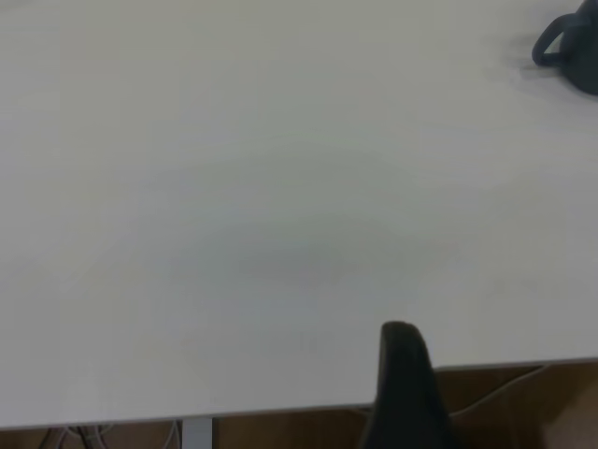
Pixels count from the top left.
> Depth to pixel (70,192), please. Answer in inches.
21.0 in or so.
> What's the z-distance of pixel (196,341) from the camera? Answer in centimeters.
47.2 cm.
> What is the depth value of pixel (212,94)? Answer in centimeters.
Pixel (212,94) sits about 58.0 cm away.
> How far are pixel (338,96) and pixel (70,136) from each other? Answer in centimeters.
About 26.5 cm.
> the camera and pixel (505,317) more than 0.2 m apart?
Yes.
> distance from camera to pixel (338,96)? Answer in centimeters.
It's about 57.7 cm away.
